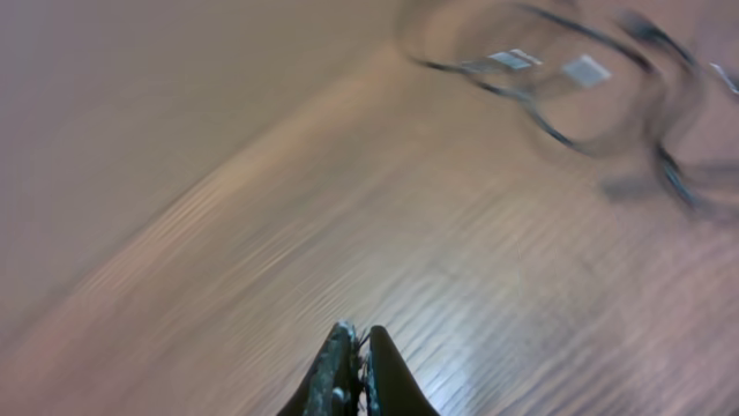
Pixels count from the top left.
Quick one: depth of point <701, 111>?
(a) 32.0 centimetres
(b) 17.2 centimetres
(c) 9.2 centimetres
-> a
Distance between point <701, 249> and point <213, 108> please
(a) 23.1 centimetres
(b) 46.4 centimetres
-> b
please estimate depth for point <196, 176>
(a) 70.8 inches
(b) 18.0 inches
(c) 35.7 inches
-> b
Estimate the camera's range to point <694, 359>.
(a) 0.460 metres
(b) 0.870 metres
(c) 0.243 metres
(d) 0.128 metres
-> c
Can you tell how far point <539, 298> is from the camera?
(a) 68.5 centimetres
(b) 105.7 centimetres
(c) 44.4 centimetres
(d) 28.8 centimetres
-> d
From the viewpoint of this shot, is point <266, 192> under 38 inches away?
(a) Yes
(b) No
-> a
